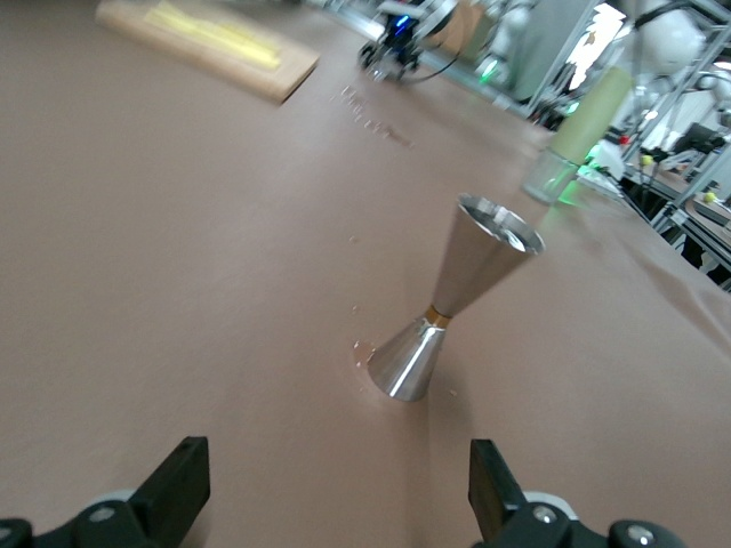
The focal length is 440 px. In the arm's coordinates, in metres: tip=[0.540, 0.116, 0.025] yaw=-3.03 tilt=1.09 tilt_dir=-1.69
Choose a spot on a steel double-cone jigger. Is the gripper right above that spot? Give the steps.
Steel double-cone jigger: at (451, 303)
Spot straight below the gripper: (306, 501)
Offset right in the image ≈ 0.051 m
Offset up in the image ≈ 0.087 m
Image right, in the arm's axes = (cos(yaw), sin(yaw)) = (cos(-3.03), sin(-3.03)) = (-0.994, -0.111)
Image up, in the arm's axes = (-sin(yaw), cos(yaw)) = (0.111, -0.994)
Move = offset right · image right + offset up · image up = 0.051 · (-0.994, -0.111) + 0.087 · (0.111, -0.994) = (-0.041, -0.092) m
New position = tip + move = (0.540, 0.116) + (-0.041, -0.092) = (0.499, 0.024) m
Length of the move = √((-0.041)² + (-0.092)²) = 0.101 m
Lined up (within 0.02 m)? 0.101 ≥ 0.02, so no
